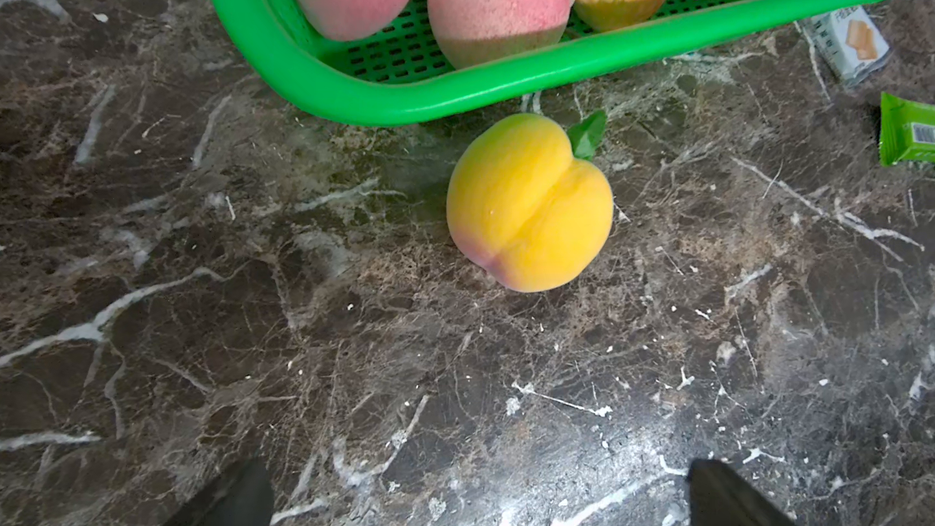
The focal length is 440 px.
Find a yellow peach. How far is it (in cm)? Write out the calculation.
Position in the image: (530, 204)
Endpoints: (469, 147), (587, 265)
Span in the image = √((587 - 469)² + (265 - 147)²) = 167 px
True span ≈ 7.7 cm
Depth = focal length · true span / span in the image = 440 · 7.7 / 167 = 20.3 cm
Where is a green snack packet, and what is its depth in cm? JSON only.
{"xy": [927, 133], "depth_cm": 32.8}
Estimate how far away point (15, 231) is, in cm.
21.1
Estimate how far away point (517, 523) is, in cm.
23.8
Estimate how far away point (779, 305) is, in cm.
29.7
